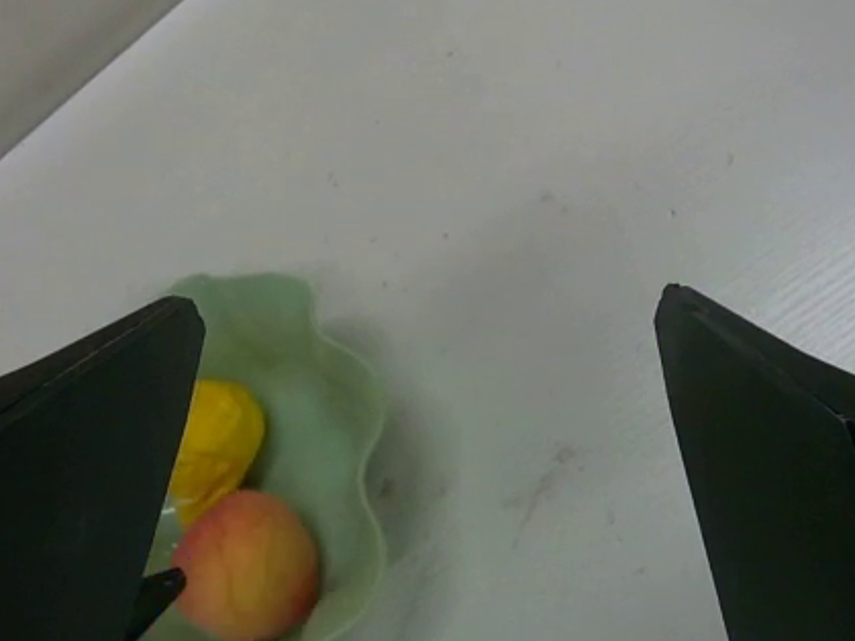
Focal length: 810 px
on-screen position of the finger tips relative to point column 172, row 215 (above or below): Below.
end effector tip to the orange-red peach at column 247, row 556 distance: 272 millimeters.
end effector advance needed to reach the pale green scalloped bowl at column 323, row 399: 118 millimeters.
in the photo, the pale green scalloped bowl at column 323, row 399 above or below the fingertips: Below.
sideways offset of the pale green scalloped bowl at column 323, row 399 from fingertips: 63 millimeters left.
